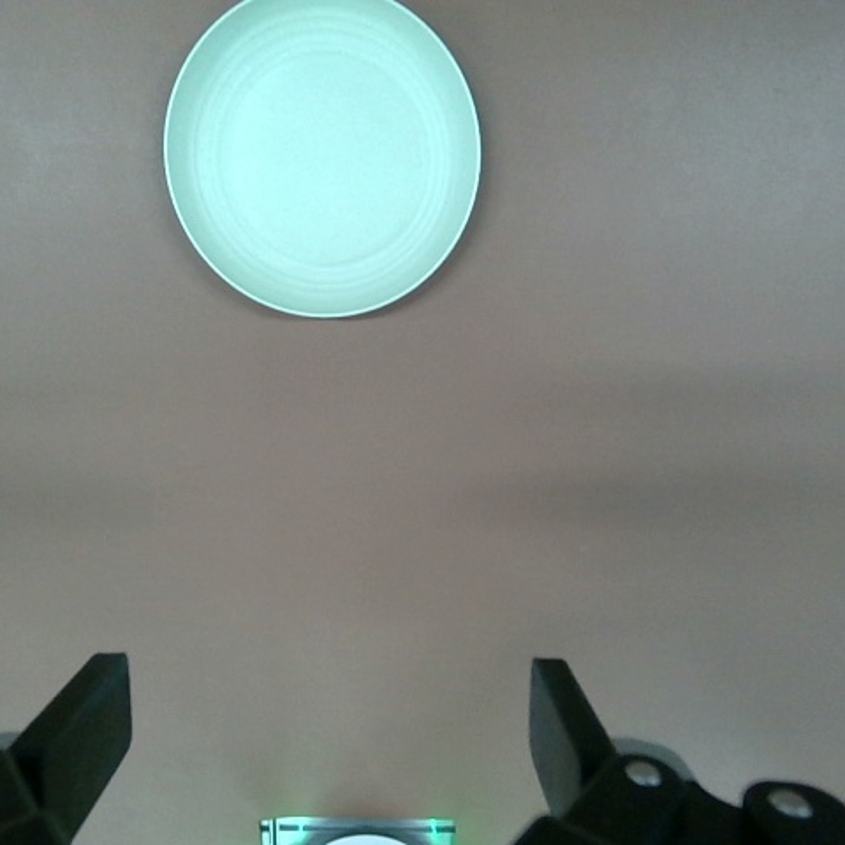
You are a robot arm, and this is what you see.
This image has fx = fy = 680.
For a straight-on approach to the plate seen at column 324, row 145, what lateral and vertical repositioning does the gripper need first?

Left: 3 centimeters / up: 23 centimeters

